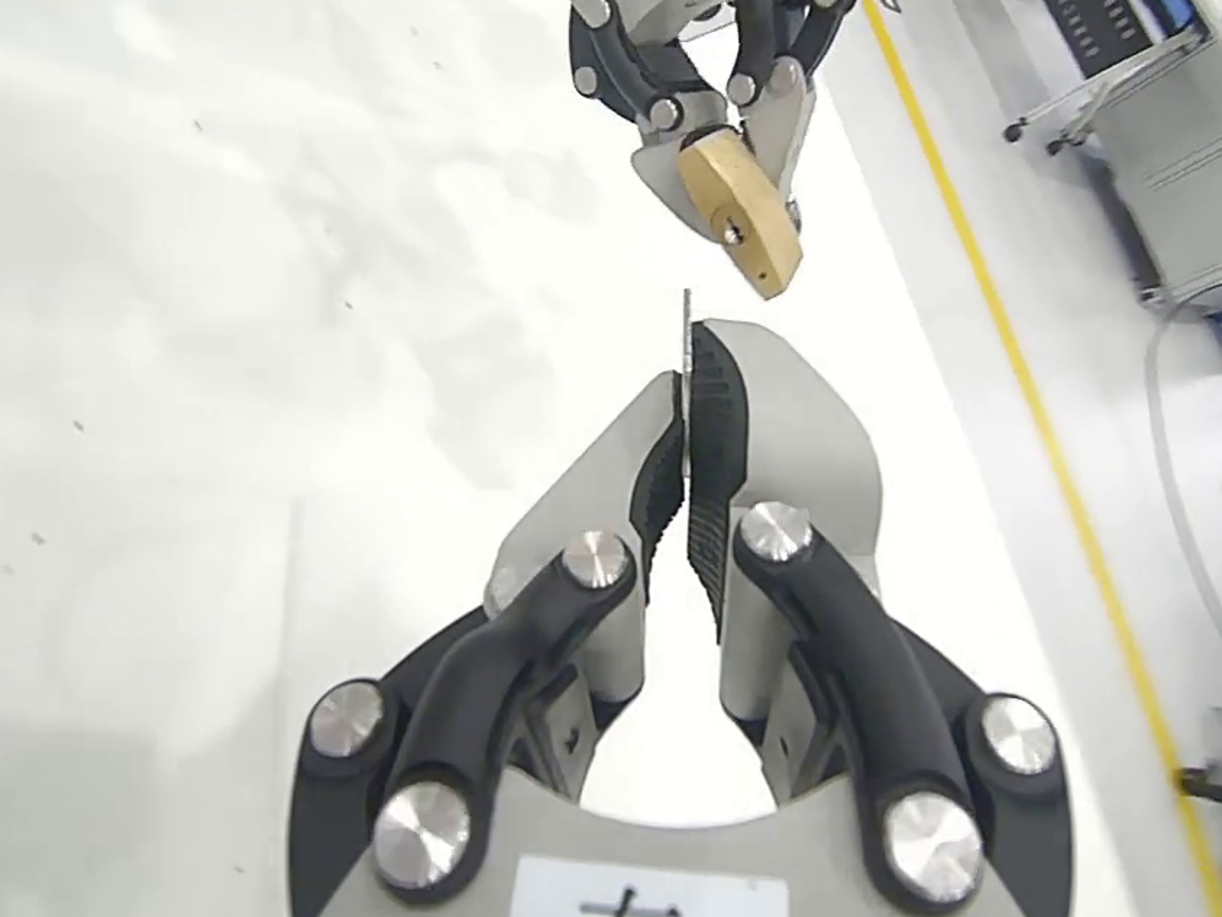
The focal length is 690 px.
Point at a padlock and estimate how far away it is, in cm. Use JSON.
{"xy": [747, 193], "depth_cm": 19.8}
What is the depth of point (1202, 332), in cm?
302.2
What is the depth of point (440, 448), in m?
0.305
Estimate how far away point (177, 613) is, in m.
0.236
